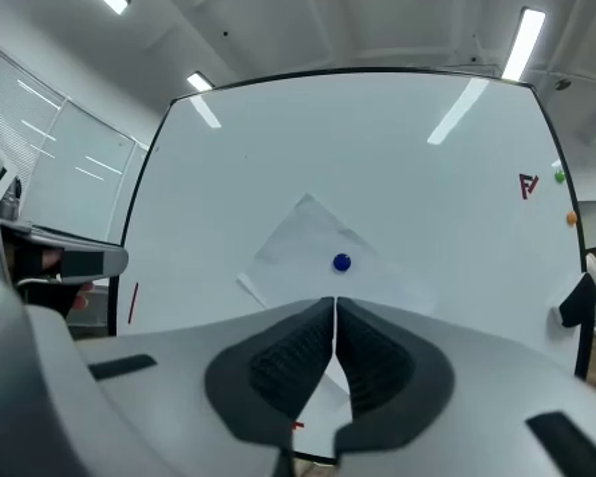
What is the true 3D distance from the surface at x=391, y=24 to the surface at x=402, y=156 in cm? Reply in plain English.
It comes to 259.1 centimeters.
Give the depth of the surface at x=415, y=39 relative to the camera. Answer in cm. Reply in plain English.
Roughly 142.8 centimeters.
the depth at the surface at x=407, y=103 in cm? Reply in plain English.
It's about 35.6 centimeters away.
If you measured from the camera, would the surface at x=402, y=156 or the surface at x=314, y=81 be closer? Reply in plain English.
Should be the surface at x=402, y=156.
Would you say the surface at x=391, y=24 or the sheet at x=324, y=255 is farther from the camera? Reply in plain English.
I'd go with the surface at x=391, y=24.
